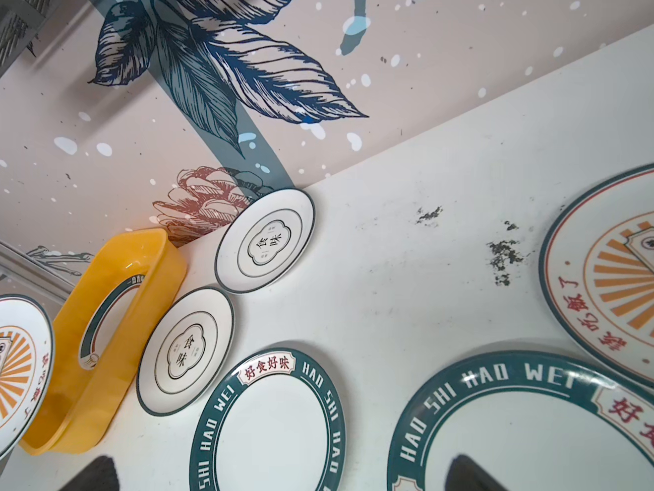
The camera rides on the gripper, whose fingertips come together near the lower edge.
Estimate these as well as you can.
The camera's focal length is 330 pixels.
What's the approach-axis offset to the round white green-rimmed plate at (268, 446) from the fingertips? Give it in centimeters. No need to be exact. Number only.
17

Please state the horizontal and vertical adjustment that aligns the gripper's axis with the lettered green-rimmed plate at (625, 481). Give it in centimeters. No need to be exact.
20 to the right; 10 down

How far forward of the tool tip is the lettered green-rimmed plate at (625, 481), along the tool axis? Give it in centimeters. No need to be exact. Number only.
6

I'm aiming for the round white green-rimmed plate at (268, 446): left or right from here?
left

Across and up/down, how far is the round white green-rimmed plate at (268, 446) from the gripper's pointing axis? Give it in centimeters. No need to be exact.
1 to the left; 20 down

